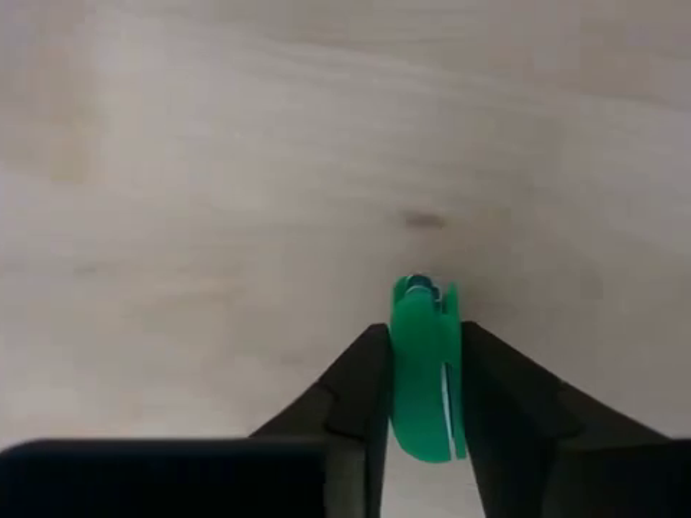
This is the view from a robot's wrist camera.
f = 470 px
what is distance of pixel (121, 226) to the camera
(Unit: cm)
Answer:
That's 14 centimeters.
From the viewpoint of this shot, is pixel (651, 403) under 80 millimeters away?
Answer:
No.
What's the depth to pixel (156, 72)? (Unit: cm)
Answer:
Its depth is about 12 centimeters.
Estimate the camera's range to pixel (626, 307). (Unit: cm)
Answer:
It's about 10 centimeters away.
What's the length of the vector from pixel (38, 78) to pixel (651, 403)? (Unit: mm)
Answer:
approx 181 millimeters
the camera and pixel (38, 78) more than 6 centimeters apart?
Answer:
Yes.
